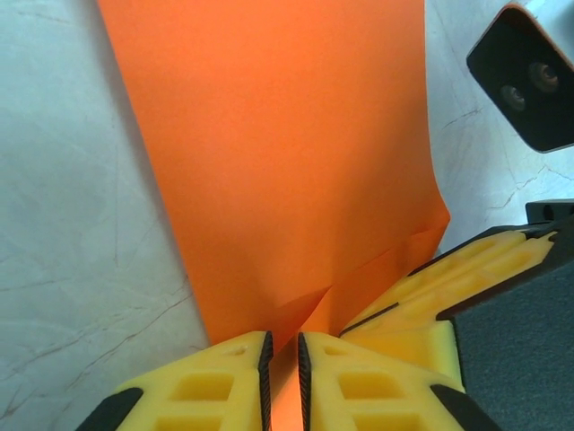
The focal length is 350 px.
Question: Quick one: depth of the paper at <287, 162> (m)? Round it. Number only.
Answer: 0.09

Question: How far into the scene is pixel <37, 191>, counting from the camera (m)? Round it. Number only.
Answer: 0.06

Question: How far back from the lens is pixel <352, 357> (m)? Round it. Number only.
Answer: 0.07

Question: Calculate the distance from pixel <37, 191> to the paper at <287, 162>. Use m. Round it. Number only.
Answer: 0.06

